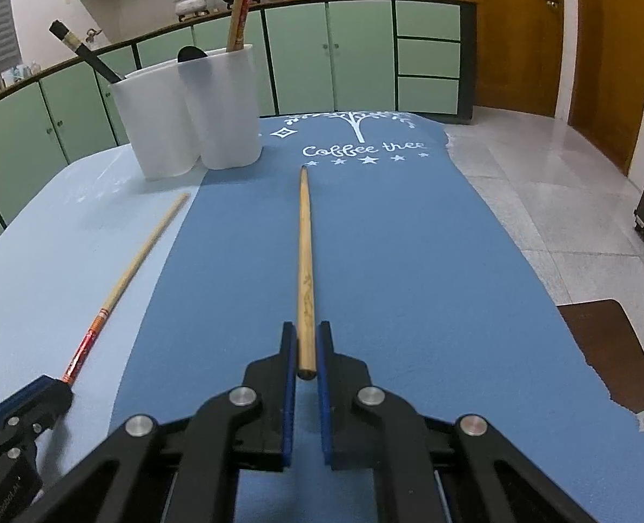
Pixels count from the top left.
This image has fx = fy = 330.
(1) I need to know which of the surface at 73,96 and the surface at 202,38 is farther from the camera.
Solution: The surface at 202,38 is further.
(2) Report the depth value at the surface at 237,230. In centimeters, please.
Solution: Close to 24 centimetres.
(3) how far is it the surface at 225,5 to the surface at 202,38
In centimeters, please.
Solution: That's roughly 56 centimetres.
(4) Tell me the distance from the camera to the surface at 547,67. In centimeters, please.
Solution: Somewhere near 178 centimetres.
(5) distance from camera to the surface at 529,13? In centimeters, please.
Solution: Somewhere near 153 centimetres.
